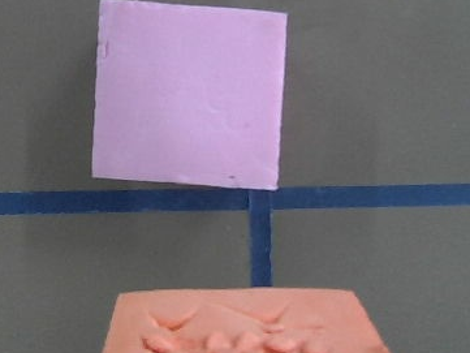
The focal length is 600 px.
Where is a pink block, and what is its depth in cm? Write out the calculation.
Pixel: (190, 77)
Edges: (96, 89), (282, 99)
Span in pixels = sqrt((282 - 96)**2 + (99 - 89)**2) = 186 px
True span ~ 5.9 cm
Depth = focal length * true span / span in pixels = 600 * 5.9 / 186 = 19.0 cm
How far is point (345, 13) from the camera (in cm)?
25.2
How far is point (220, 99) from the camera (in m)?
0.19
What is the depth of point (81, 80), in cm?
24.6
